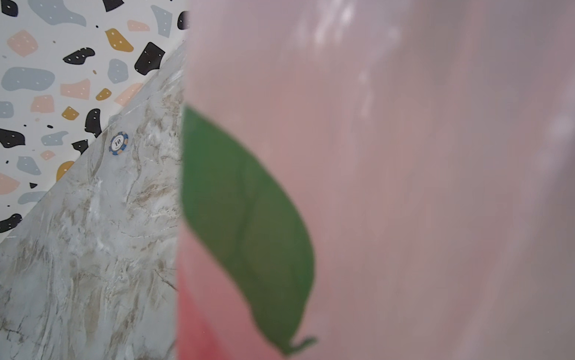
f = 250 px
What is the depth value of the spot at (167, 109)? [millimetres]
409 mm
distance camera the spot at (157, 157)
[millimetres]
379 mm
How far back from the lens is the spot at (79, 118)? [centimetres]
45.6 cm
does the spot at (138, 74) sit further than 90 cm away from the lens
No
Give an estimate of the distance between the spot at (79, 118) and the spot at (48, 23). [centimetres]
13.8 cm
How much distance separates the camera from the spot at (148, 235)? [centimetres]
33.4 cm
